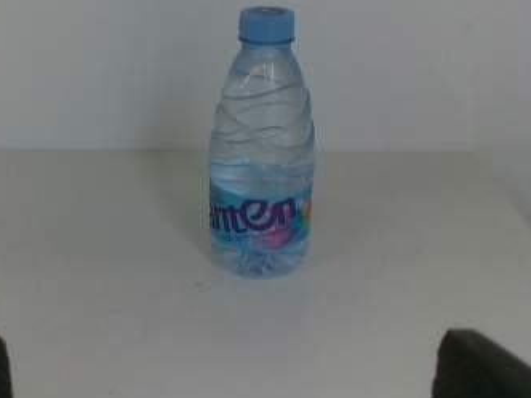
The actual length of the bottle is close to 7 in.
